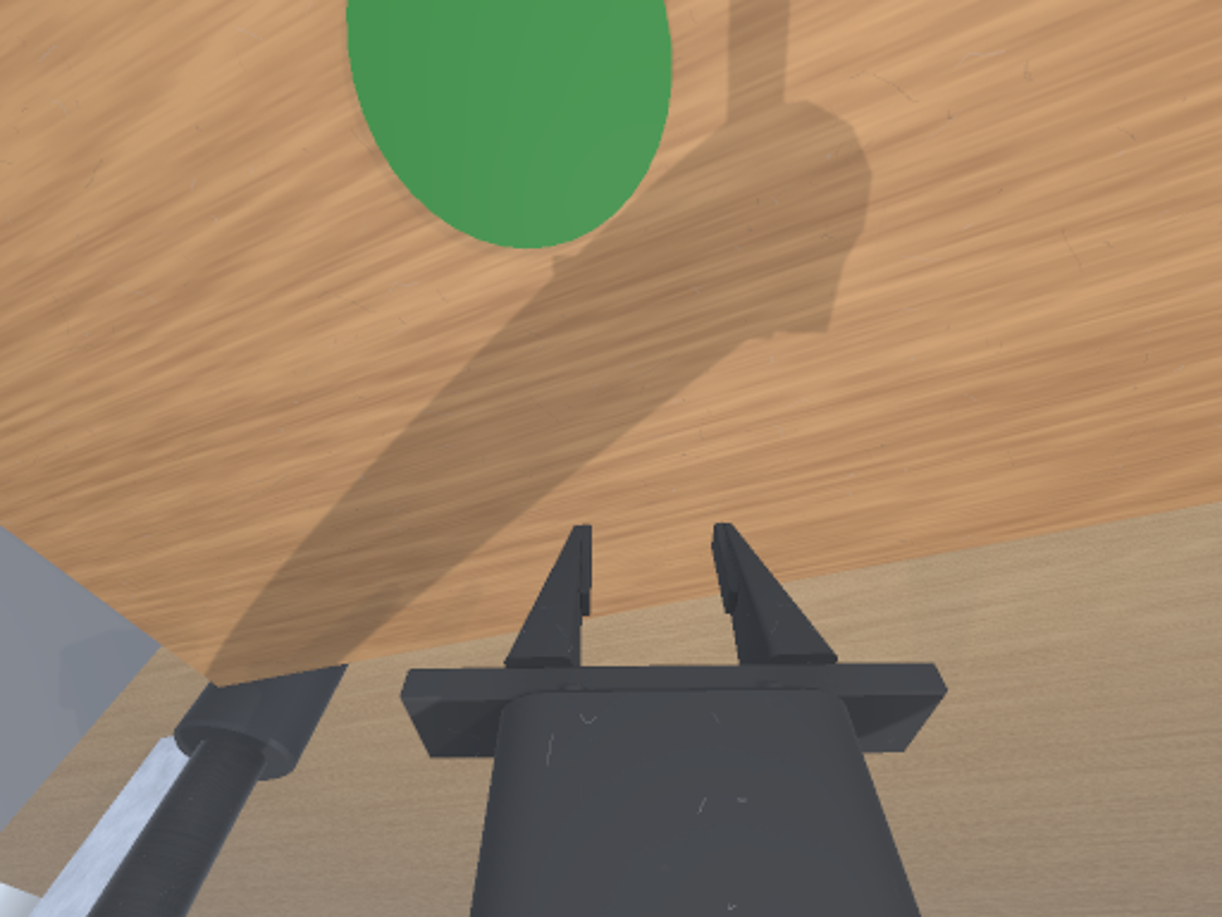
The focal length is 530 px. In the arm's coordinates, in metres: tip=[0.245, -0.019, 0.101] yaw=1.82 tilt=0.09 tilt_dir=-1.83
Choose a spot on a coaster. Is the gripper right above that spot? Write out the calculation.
Coaster: at (514, 108)
Where the gripper would land: (653, 363)
Offset right in the image ≈ -0.046 m
Offset up in the image ≈ 0.087 m
Image right, in the arm's axes = (cos(yaw), sin(yaw)) = (cos(1.82), sin(1.82)) = (-0.247, 0.969)
Image up, in the arm's axes = (-sin(yaw), cos(yaw)) = (-0.969, -0.247)
Move = offset right × image right + offset up × image up = -0.046 × (-0.247, 0.969) + 0.087 × (-0.969, -0.247) = (-0.073, -0.066) m
New position = tip + move = (0.245, -0.019) + (-0.073, -0.066) = (0.172, -0.085) m
Distance to move = √((-0.073)² + (-0.066)²) = 0.098 m
Lined up (within 0.02 m)? 0.098 ≥ 0.02, so no
